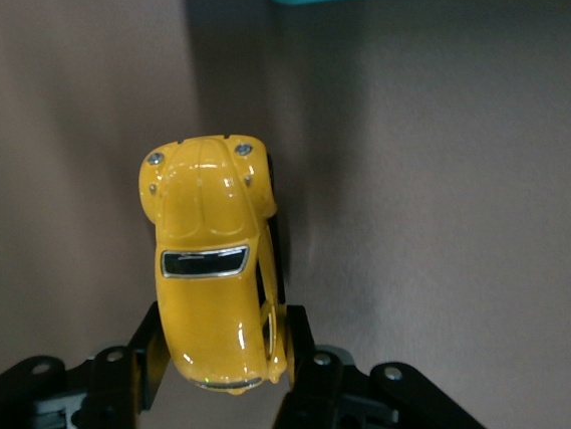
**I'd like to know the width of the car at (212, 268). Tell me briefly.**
Close to 4.1 centimeters.

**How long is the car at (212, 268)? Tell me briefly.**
Roughly 8.9 centimeters.

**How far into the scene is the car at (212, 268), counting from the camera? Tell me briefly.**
About 12.3 centimeters from the camera.

